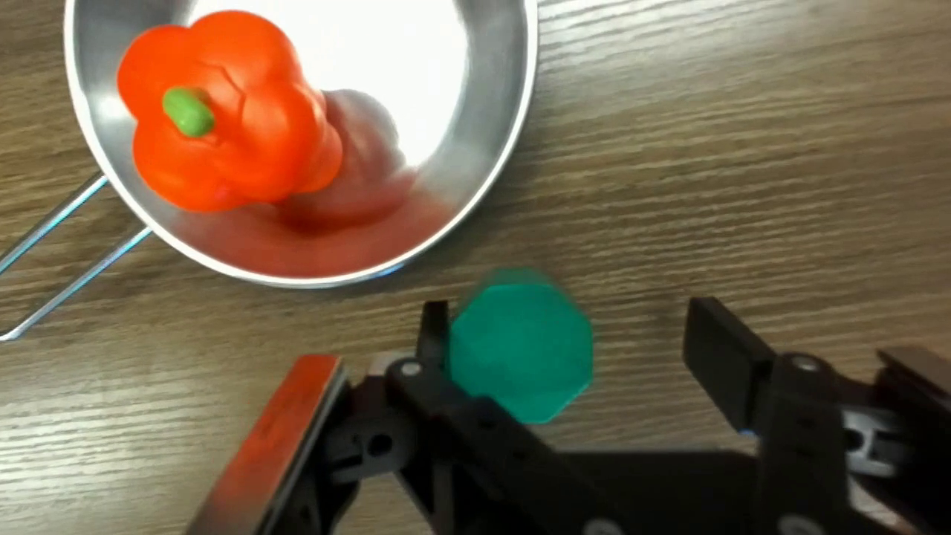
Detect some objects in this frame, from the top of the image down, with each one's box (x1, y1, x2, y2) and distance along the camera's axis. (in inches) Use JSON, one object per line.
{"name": "metal pan", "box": [0, 0, 538, 341], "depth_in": 7.4}
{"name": "orange toy bell pepper", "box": [117, 11, 343, 212], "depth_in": 5.0}
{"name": "green octagonal block", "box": [448, 269, 593, 424], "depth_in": 6.1}

